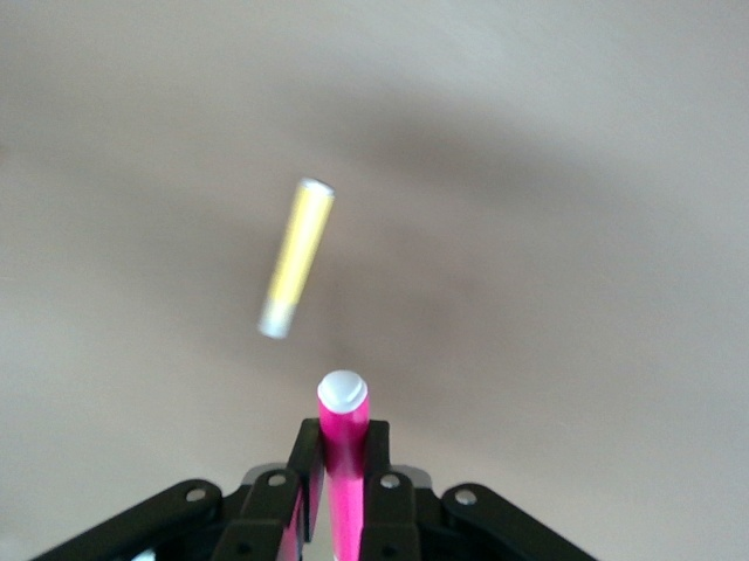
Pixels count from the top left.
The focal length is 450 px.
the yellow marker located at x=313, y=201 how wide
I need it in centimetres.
2.5 cm
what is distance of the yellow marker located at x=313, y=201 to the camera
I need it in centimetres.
32.1 cm
